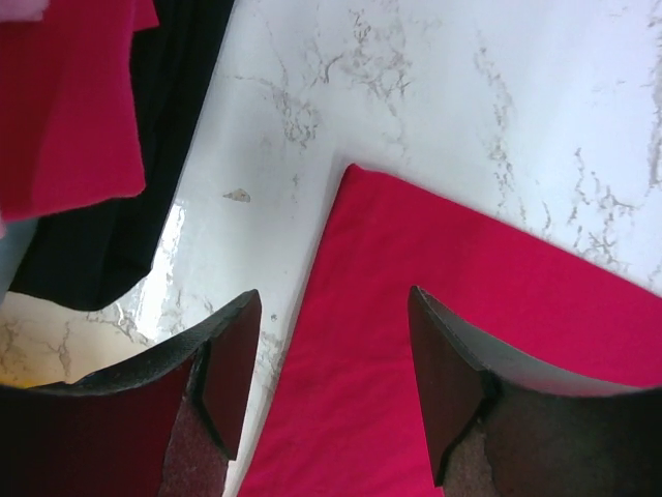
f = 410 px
The distance from the camera to the crimson cloth located at <343, 434> is 221 mm.
